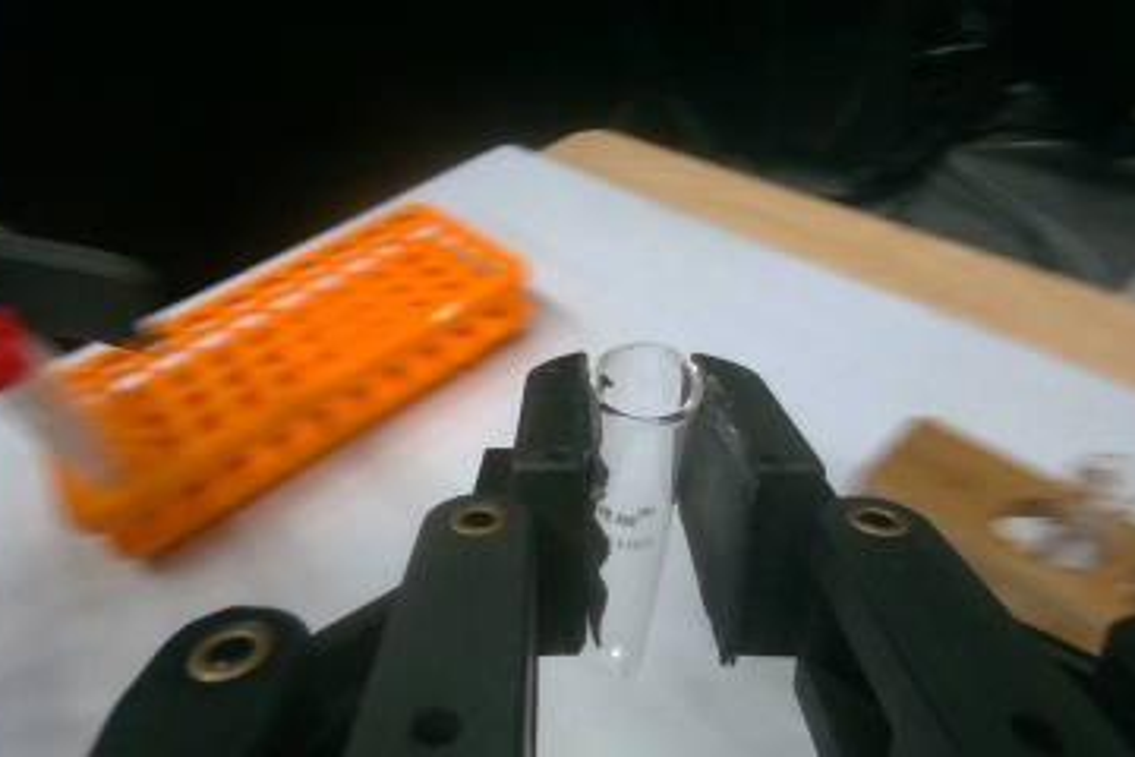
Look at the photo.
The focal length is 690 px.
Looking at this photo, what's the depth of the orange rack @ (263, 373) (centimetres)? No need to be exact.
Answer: ~34 cm
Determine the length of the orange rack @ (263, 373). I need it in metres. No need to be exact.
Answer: ~0.24 m
